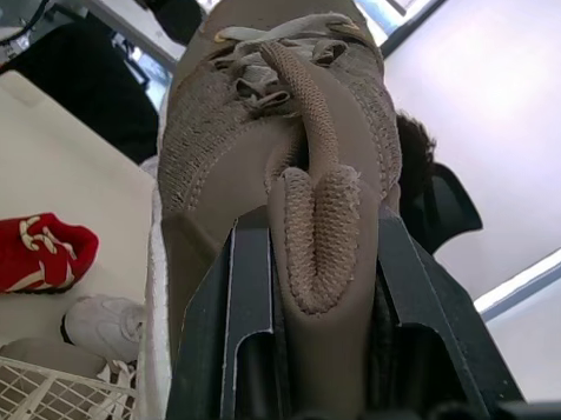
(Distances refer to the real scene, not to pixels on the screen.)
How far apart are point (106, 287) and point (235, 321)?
505 millimetres

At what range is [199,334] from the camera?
0.198ft

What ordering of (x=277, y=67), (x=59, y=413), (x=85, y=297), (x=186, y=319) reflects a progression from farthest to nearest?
(x=85, y=297)
(x=59, y=413)
(x=277, y=67)
(x=186, y=319)

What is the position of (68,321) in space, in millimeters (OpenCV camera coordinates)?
(-201, 107, 433)

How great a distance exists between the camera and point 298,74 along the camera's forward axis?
0.103 m

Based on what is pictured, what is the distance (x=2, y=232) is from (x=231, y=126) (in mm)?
382

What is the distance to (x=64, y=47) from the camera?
3.288 ft

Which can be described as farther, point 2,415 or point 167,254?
point 2,415

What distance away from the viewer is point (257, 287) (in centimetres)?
6.4

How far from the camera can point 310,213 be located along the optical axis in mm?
72

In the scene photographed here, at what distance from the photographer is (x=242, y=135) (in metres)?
0.111

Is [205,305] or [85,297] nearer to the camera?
[205,305]

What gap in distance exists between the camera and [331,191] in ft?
0.235

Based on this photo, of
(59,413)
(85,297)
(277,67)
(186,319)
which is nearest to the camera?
(186,319)

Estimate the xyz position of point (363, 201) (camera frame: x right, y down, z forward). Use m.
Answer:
(0.013, -0.001, 0.070)

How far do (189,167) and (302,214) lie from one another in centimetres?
5.2

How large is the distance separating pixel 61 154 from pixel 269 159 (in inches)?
23.55

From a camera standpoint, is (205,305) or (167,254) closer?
(205,305)

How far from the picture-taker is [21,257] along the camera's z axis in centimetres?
40.7

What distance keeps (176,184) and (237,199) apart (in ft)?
0.081

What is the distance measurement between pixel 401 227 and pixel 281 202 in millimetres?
20

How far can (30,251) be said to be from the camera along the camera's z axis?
0.409 m

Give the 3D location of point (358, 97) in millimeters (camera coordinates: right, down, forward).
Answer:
(20, -29, 117)
